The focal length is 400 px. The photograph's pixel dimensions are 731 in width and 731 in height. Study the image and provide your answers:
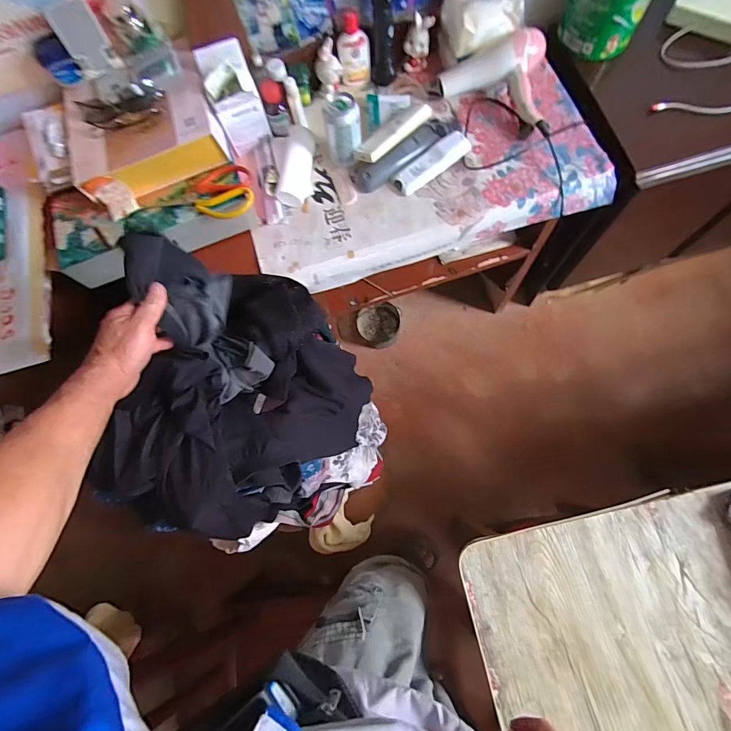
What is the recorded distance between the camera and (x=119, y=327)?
0.425m

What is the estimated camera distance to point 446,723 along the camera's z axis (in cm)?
40.6

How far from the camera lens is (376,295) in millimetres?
1001

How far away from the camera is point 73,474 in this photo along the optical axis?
0.342 meters

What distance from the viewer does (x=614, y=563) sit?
2.021 ft

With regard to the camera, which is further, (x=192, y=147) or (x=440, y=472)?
(x=440, y=472)

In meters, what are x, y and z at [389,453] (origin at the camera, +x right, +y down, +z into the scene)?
(0.075, 0.281, 1.282)

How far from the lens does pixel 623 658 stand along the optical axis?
1.913 feet

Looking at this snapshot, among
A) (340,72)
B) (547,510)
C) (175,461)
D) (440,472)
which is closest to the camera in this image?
(175,461)

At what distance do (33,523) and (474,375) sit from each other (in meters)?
1.197

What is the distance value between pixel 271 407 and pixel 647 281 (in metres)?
1.572

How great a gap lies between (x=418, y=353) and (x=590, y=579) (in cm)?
85.0

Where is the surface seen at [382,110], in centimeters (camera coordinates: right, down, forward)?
(3.5, -51.2, 80.6)

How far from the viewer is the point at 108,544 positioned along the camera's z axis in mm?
1172

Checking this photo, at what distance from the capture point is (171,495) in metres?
0.613

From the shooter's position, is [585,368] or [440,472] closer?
[440,472]

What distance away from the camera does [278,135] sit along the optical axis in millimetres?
815

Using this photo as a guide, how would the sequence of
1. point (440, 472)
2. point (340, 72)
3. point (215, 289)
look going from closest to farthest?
point (215, 289) → point (340, 72) → point (440, 472)

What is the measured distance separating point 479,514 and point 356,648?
2.495 feet

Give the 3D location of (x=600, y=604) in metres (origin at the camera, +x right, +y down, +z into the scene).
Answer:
(0.352, 0.359, 0.603)

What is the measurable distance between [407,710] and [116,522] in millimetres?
1119

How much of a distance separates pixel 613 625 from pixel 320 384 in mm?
583
